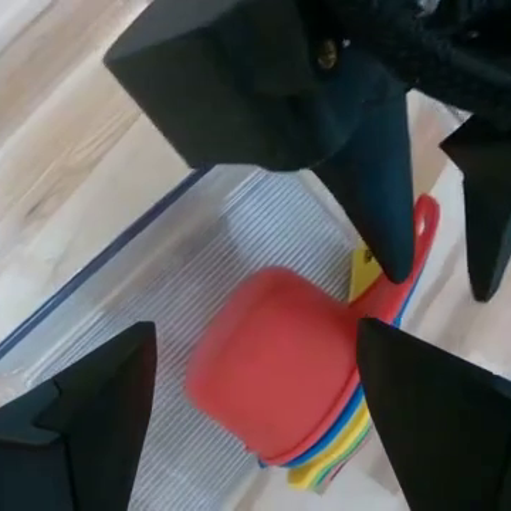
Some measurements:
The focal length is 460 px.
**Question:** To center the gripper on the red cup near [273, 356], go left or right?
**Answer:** Right

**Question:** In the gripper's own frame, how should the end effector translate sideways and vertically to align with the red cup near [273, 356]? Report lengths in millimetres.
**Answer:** Right by 15 mm; down by 49 mm

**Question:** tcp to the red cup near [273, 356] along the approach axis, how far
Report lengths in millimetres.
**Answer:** Around 71 mm

